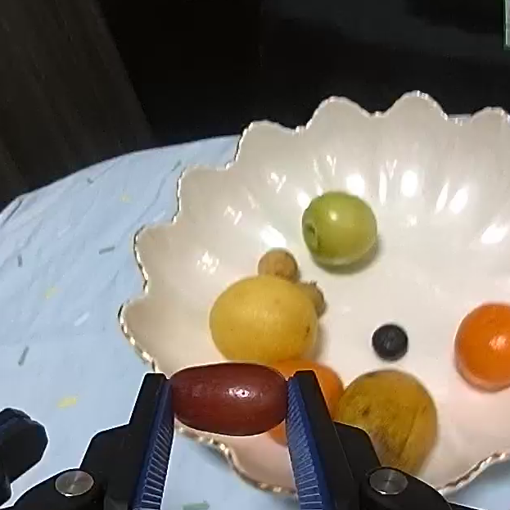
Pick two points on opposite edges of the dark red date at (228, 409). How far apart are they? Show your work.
True size ≈ 1.8 cm
Opposite edges: (228, 363), (228, 435)
Size in pixels = 435 - 363 = 72 px
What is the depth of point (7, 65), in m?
0.61
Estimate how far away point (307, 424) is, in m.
0.10
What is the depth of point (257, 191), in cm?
35.8
